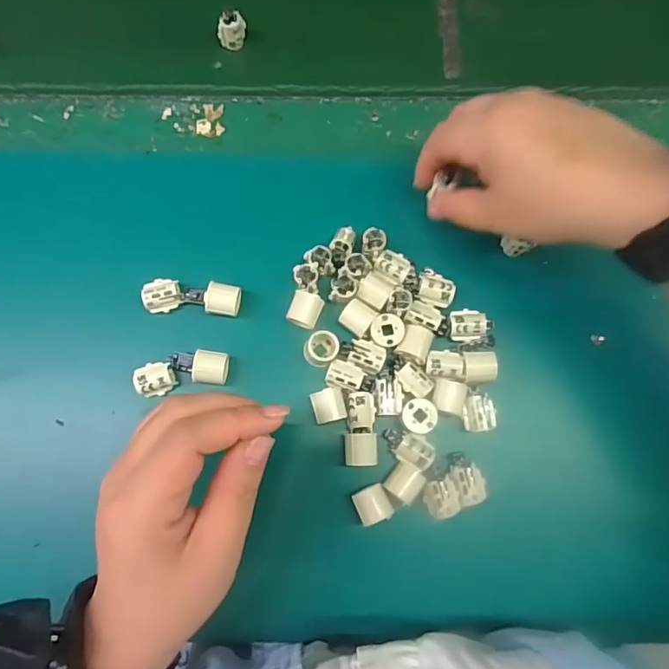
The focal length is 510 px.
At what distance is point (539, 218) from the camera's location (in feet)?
0.85

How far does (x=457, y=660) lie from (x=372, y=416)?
0.13m

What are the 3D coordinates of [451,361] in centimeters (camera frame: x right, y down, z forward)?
(7.0, 1.6, 30.8)

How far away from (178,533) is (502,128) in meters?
0.24

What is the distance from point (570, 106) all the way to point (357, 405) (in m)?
0.19

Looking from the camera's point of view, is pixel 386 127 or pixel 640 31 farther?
pixel 640 31

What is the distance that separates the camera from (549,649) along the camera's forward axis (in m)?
0.23

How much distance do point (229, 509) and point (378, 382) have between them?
127 millimetres

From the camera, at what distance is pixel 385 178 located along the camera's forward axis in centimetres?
36.0

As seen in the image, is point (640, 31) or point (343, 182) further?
point (640, 31)

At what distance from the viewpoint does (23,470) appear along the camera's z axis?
15.93 inches

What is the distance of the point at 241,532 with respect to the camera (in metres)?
0.22

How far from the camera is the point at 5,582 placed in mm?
393

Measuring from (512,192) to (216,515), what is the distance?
0.688ft

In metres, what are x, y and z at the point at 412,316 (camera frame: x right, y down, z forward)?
(0.048, -0.011, 0.317)

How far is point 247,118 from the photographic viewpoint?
36.1 centimetres

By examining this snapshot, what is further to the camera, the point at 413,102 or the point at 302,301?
the point at 413,102

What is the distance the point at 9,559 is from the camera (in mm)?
396

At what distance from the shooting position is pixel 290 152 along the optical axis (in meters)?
0.36

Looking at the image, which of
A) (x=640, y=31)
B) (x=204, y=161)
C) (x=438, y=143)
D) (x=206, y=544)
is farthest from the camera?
(x=640, y=31)

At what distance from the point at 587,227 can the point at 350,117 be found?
0.621ft

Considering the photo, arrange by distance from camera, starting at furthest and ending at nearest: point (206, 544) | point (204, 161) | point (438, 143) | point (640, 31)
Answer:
1. point (640, 31)
2. point (204, 161)
3. point (438, 143)
4. point (206, 544)

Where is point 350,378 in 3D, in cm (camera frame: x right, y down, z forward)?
(0.9, 2.6, 30.5)
